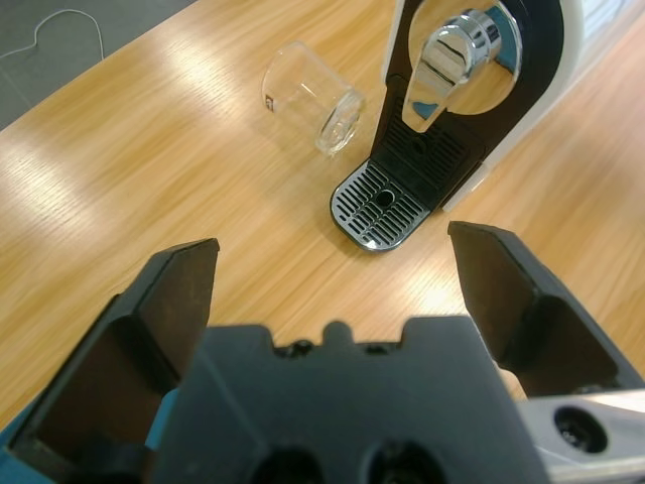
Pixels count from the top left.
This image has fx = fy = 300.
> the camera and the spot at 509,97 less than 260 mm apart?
yes
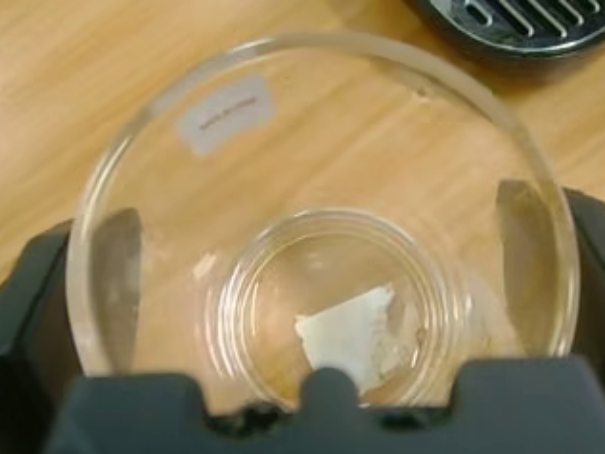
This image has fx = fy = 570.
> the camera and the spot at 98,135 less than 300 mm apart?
yes
